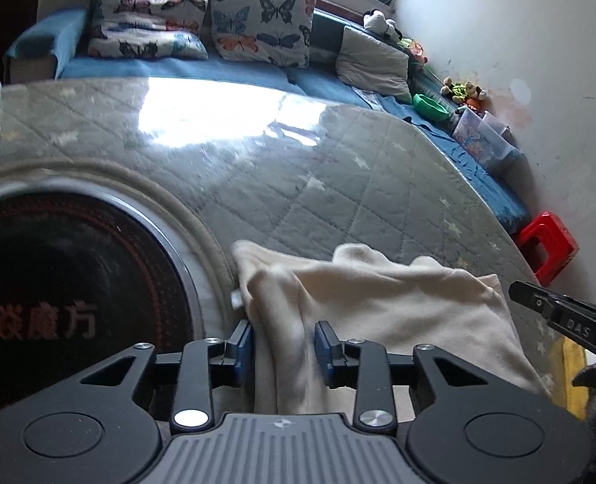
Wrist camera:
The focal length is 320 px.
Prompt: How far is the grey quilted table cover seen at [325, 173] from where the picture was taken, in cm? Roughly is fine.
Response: It's 34 cm away.

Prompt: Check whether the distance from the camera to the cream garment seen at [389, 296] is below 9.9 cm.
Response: no

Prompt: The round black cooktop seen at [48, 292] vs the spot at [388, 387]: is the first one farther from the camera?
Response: yes

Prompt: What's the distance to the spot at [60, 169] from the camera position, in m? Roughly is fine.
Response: Depth: 0.21 m.

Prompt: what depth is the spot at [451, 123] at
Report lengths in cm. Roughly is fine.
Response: The camera is 191 cm from the spot at [451, 123].

